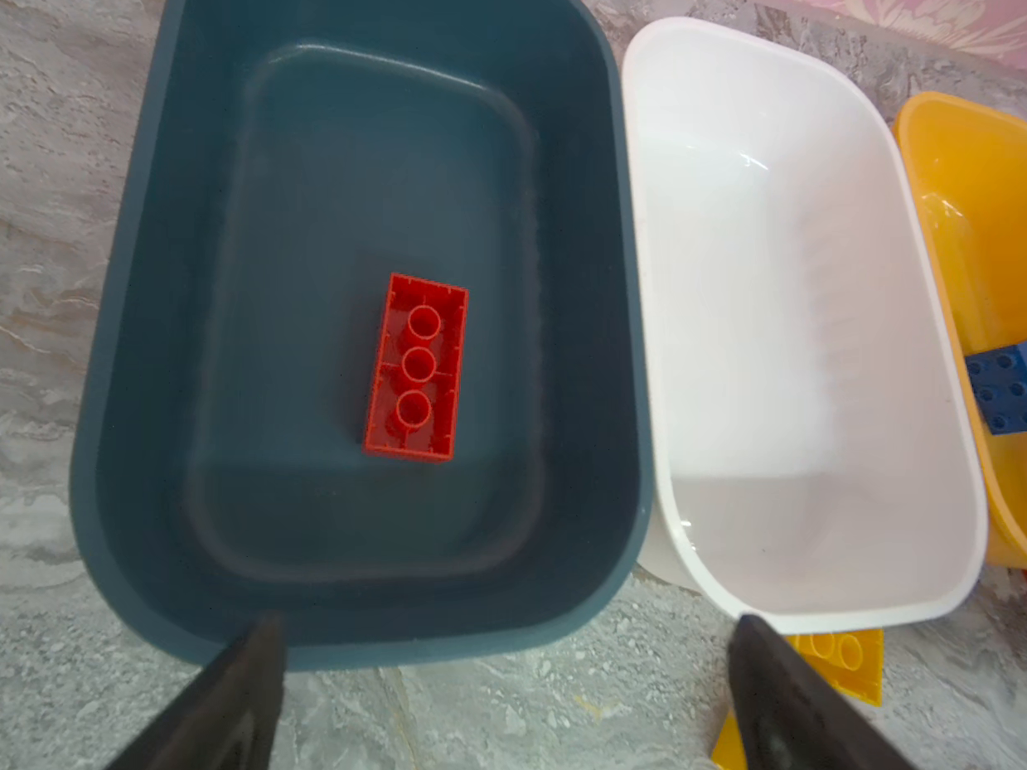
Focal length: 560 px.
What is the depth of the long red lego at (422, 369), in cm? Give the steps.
Real span ≈ 3.2 cm
Opposite edges: (376, 363), (460, 375)
Apparent span = √((460 - 376)² + (375 - 363)²) = 85 px
Distance from the camera = focal length × real span / apparent span = 560 × 3.2 / 85 = 21.1 cm
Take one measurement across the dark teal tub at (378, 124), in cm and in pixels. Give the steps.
Real span ≈ 16.3 cm
Opposite edges: (112, 251), (640, 344)
Apparent span = √((640 - 112)² + (344 - 251)²) = 536 px
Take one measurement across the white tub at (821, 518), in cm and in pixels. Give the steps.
Real span ≈ 24.8 cm
Opposite edges: (795, 52), (817, 631)
Apparent span = √((817 - 795)² + (631 - 52)²) = 579 px
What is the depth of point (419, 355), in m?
0.213
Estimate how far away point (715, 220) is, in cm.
31.6
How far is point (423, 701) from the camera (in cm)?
20.4
